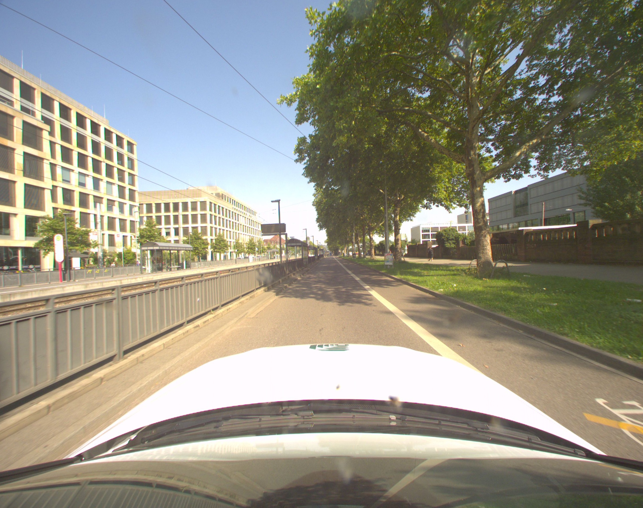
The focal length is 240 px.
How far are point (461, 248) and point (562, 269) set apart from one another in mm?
16350

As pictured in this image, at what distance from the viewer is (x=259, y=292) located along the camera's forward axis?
343 inches

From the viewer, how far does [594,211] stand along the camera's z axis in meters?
23.1

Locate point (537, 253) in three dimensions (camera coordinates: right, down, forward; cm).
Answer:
(1570, 5, 1788)

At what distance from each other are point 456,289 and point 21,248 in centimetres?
4469

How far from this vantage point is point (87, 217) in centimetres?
4676

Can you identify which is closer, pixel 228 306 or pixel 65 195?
pixel 228 306

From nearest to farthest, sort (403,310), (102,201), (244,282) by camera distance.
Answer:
(403,310) → (244,282) → (102,201)

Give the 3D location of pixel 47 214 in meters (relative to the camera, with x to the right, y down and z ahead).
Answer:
(-35.37, -4.76, 30.56)

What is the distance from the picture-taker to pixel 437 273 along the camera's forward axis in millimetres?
12924

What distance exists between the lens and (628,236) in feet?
40.6

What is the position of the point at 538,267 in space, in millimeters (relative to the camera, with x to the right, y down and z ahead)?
(11935, 842, 13515)

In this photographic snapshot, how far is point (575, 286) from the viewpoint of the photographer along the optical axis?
722 centimetres

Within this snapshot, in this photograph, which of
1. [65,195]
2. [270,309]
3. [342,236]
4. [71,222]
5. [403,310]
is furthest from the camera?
[342,236]

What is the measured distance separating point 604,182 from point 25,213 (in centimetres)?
6188

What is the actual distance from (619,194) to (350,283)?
2888 centimetres

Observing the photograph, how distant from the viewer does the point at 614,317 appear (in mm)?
4356

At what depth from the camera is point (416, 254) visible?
42.7 metres

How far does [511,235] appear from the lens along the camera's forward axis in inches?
862

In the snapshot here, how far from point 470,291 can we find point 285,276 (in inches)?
384

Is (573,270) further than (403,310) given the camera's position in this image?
Yes

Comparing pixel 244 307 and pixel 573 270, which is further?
pixel 573 270

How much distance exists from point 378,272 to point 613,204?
75.3 ft
